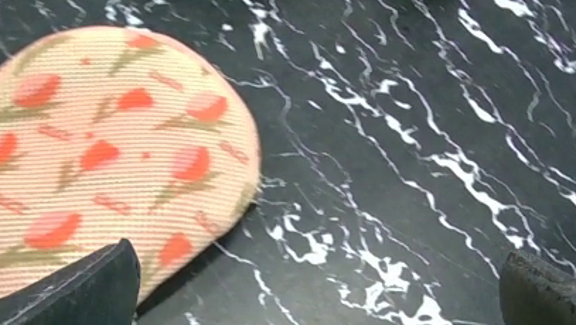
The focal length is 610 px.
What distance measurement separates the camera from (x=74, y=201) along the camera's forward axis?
341mm

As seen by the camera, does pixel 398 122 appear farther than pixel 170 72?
Yes

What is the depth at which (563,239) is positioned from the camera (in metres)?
0.429

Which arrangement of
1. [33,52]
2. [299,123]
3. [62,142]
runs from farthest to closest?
[299,123]
[33,52]
[62,142]

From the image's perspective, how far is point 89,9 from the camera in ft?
1.567

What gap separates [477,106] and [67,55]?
0.301 m

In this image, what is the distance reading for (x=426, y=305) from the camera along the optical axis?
1.290 ft

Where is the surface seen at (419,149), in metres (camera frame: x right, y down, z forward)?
(0.099, -0.010, 0.453)

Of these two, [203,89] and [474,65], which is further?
[474,65]

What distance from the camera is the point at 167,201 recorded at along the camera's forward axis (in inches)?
13.66

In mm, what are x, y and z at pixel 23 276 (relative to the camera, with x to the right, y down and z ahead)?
(-135, 58, 318)

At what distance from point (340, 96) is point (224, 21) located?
11.0 centimetres

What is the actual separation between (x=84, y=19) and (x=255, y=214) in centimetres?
20.3

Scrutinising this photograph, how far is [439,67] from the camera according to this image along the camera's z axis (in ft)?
1.618

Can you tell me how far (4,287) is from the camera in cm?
31.5

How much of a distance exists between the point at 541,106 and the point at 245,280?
27.9cm

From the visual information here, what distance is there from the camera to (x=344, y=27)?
1.643 feet

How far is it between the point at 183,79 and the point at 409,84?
0.182 m

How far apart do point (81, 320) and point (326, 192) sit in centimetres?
31.4

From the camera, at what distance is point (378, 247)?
16.14 inches

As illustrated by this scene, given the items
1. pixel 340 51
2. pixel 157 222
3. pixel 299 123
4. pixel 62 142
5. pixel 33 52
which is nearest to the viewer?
pixel 157 222

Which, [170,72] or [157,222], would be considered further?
[170,72]

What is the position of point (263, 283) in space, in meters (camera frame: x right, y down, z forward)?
(-0.015, 0.077, 0.389)
